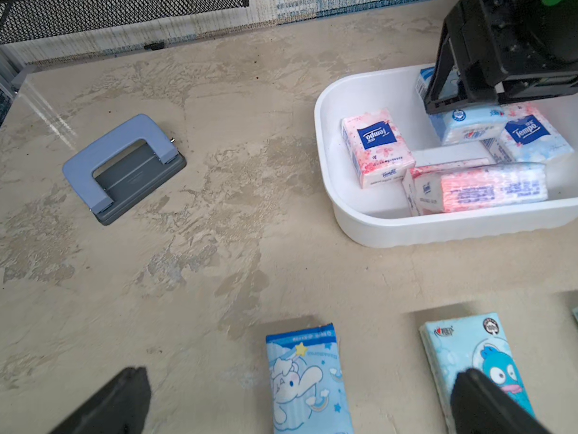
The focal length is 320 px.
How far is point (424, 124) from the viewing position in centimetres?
34.5

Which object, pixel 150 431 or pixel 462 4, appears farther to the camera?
pixel 150 431

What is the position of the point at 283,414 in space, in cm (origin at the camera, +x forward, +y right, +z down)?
(21.1, -0.3, 11.7)

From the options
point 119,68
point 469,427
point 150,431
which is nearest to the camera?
point 469,427

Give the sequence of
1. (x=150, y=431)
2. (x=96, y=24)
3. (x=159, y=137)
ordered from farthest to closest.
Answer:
(x=96, y=24) → (x=159, y=137) → (x=150, y=431)

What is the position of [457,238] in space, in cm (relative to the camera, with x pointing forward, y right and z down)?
(26.5, 14.2, 1.6)

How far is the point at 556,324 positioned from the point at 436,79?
200 mm

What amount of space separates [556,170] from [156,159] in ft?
1.32

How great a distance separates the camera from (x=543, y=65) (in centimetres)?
18.3

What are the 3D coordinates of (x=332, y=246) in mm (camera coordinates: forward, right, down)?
(294, 40, 25)

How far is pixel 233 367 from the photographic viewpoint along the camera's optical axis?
25.6 cm

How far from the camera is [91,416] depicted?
0.268 ft

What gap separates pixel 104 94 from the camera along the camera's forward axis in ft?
1.47

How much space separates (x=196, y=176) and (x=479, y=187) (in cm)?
27.1

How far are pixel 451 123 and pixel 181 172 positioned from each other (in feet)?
0.92

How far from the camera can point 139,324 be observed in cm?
28.2

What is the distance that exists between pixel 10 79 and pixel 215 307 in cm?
53.0

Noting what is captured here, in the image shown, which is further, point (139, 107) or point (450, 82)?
point (139, 107)

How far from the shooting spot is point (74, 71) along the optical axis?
0.49m

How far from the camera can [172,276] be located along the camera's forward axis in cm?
30.0

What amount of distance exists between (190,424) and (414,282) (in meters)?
0.20

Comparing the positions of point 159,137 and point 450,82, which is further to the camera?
point 159,137

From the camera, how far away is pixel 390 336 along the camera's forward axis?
0.25 metres
